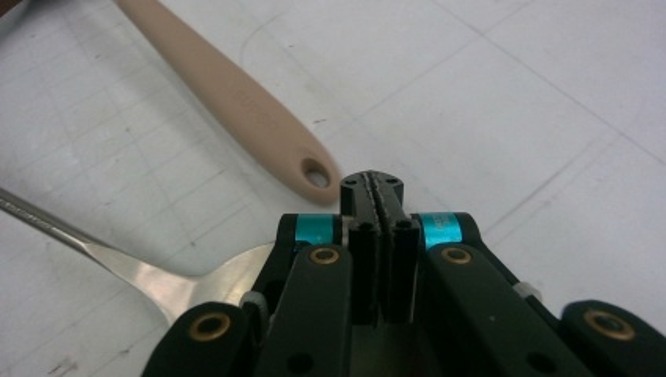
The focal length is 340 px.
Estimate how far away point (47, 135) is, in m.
0.155
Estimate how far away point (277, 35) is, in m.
0.170
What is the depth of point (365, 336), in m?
0.083
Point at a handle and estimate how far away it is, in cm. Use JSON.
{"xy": [255, 118], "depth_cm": 12.6}
